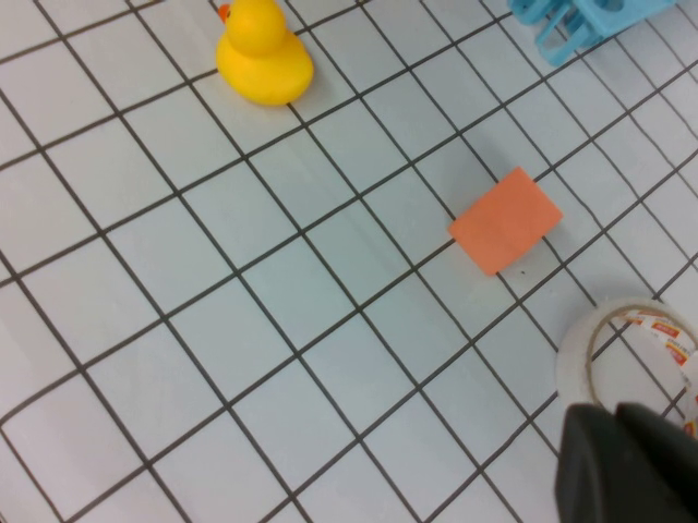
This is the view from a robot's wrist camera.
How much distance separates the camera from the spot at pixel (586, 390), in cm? 33.1cm
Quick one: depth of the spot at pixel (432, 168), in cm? 36.9cm
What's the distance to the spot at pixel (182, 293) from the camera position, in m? 0.301m
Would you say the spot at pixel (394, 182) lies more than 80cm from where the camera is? no
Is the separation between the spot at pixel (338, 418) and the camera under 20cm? no
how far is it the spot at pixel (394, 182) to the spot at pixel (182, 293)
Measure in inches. 5.1in
